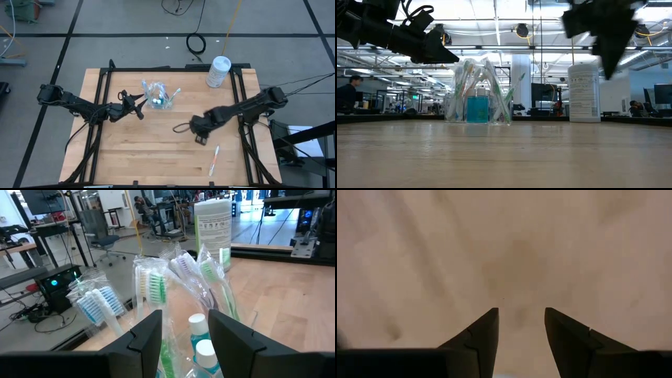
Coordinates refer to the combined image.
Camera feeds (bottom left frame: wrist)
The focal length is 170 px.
**Question:** Advance the TCP 100 centimetres along its approach direction: would it remain short of the canister at <212, 221>? Reply YES or NO.
**Answer:** NO

**Question:** Which way and how far, horizontally and vertically, to line the fingers up with the canister at <212, 221>? Give it in cm.
**Answer:** 10.8 centimetres to the right and 6.2 centimetres up

